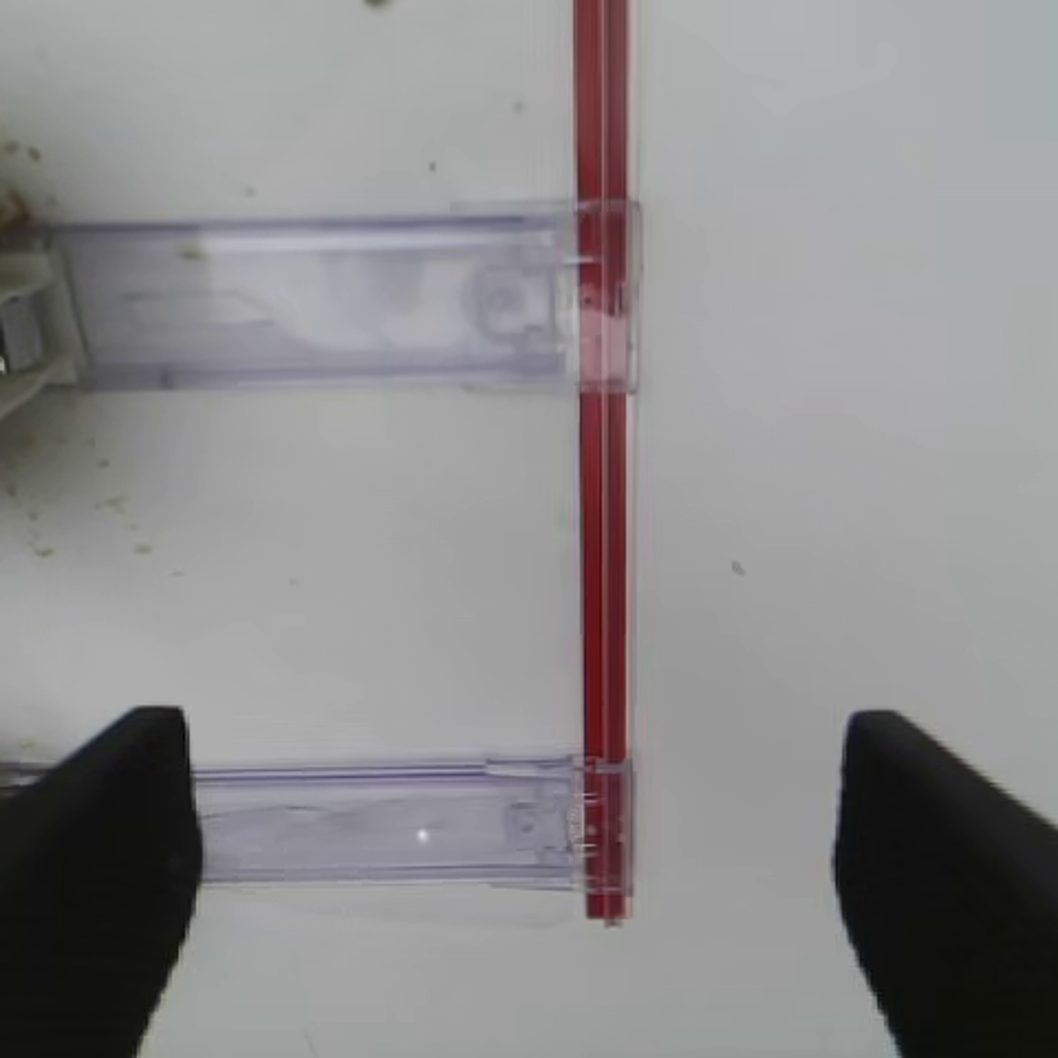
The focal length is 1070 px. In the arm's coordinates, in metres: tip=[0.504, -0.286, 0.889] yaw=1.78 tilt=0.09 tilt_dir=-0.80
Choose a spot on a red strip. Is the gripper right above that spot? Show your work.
Red strip: at (600, 441)
Spot straight below the gripper: (560, 414)
Offset right in the picture ≈ 0.009 m
Offset up in the picture ≈ -0.007 m
Picture right, in the arm's axes = (cos(yaw), sin(yaw)) = (cos(1.78), sin(1.78)) = (-0.208, 0.978)
Picture up, in the arm's axes = (-sin(yaw), cos(yaw)) = (-0.978, -0.208)
Move = offset right * picture right + offset up * picture up = 0.009 * (-0.208, 0.978) + (-0.007) * (-0.978, -0.208) = (0.005, 0.010) m
New position = tip + move = (0.504, -0.286) + (0.005, 0.010) = (0.509, -0.276) m
Distance to move = sqrt(0.005^2 + 0.010^2) = 0.011 m
Lined up (within 0.02 m)? 0.011 < 0.02, so yes
